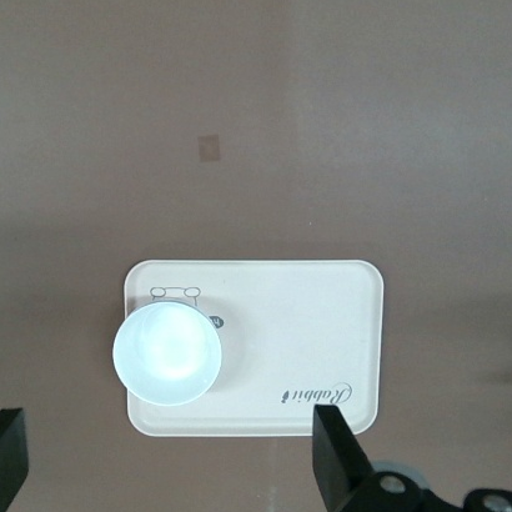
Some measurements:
Would you say the bowl at (x=165, y=354) is less than 100 centimetres from the gripper's fingertips? Answer yes or no.
Answer:
yes
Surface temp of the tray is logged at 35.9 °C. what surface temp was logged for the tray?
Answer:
The tray's surface temp was logged at 35.9 °C.
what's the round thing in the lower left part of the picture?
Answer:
It's a white bowl.
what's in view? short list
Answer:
White bowl, white tray, black gripper fingers, brown surface
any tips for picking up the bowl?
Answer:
Grip it gently by the rim and lift straight up so it doesn't tip or drag.
